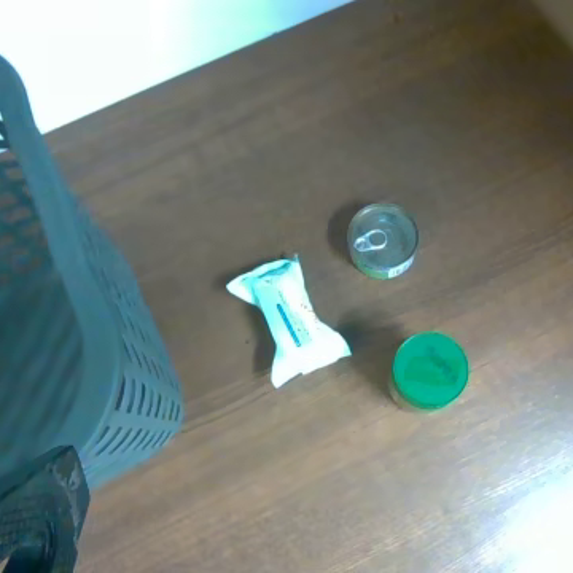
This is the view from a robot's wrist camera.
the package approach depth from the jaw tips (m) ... 0.403
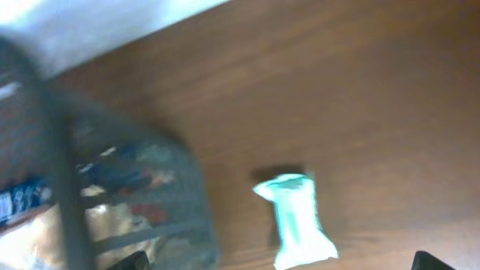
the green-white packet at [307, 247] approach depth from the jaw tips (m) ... 0.229
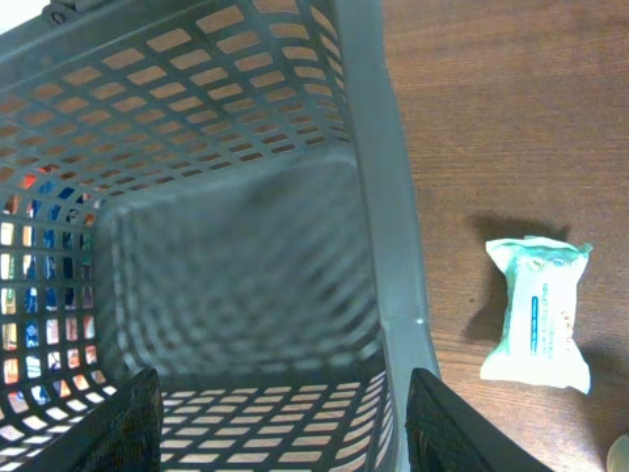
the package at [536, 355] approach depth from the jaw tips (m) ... 0.201
